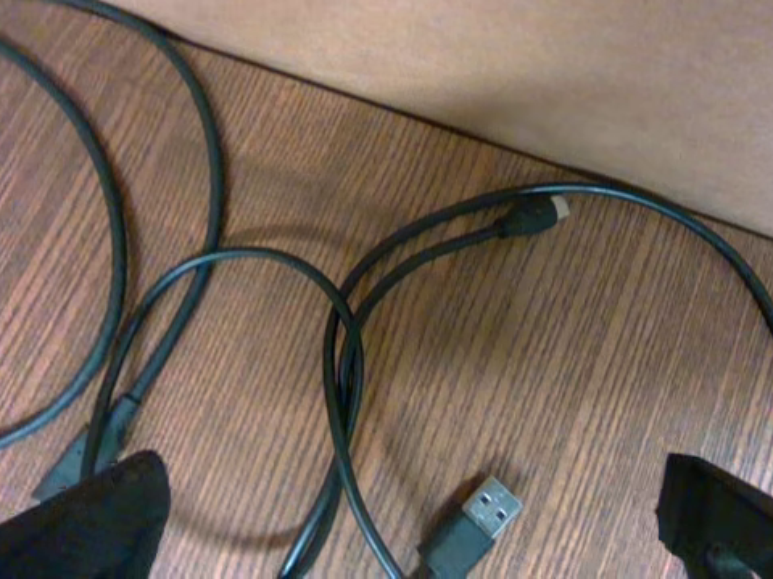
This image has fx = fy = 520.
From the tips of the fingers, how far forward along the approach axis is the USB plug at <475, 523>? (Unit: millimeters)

It's 33 millimeters.

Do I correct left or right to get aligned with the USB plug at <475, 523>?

Should be right.

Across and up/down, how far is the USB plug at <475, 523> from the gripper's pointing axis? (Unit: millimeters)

Move 15 millimeters to the right and 49 millimeters down.

